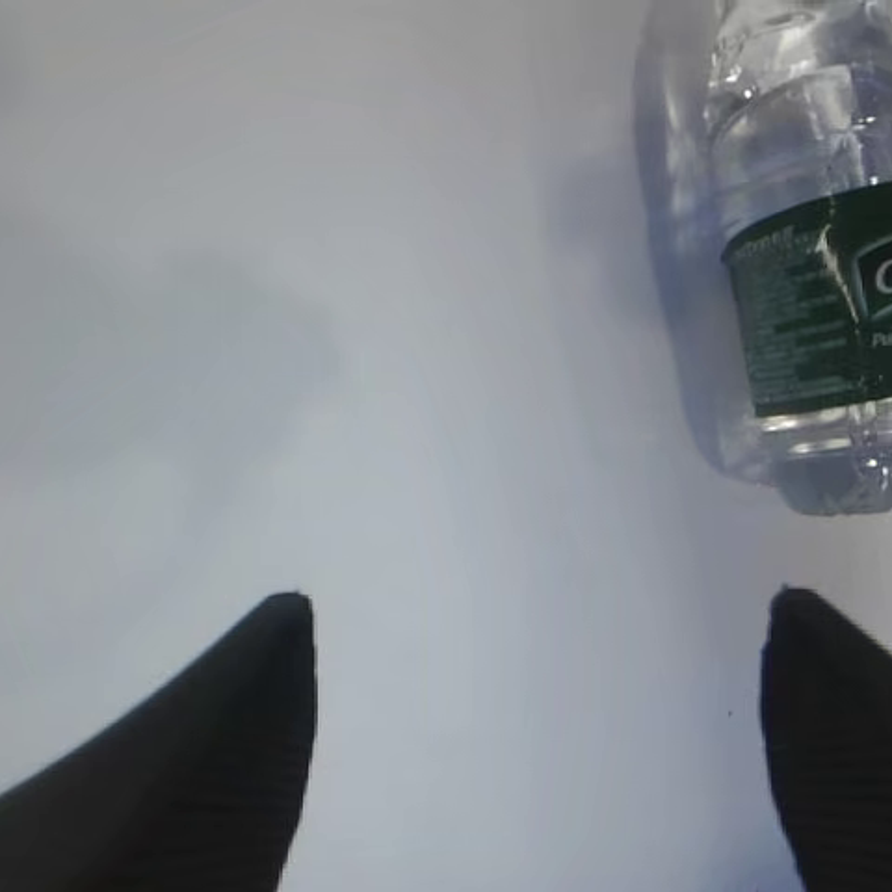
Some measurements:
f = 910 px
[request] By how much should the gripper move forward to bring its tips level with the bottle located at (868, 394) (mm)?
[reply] 120
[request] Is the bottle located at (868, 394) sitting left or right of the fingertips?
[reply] right
